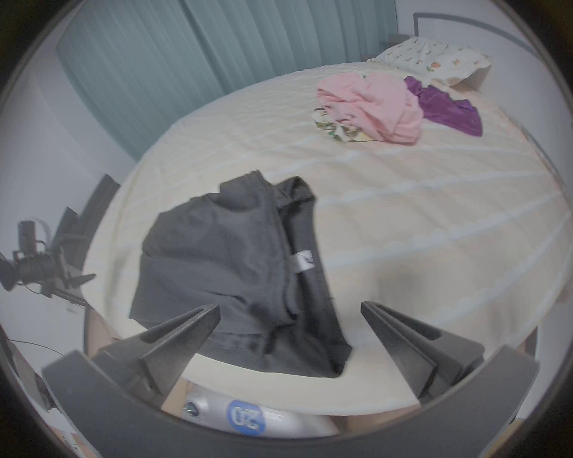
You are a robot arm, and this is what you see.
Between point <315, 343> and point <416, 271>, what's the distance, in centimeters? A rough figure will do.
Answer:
Approximately 12 cm.
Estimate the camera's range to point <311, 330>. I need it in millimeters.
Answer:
Estimated at 117 mm.
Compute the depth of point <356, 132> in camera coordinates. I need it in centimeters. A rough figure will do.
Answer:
22 cm from the camera.
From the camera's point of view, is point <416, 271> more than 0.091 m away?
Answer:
Yes
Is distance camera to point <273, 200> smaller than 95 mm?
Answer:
No
